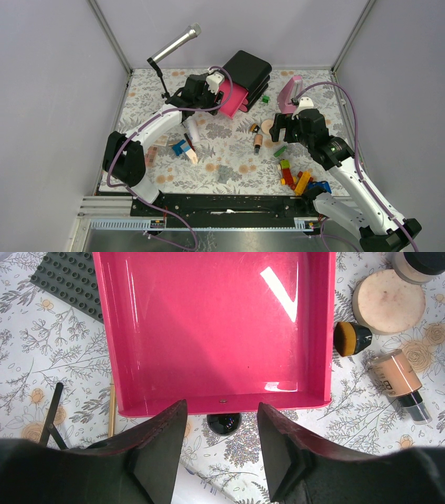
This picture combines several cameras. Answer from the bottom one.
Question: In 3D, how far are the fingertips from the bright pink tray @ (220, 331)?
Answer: 7.7 centimetres

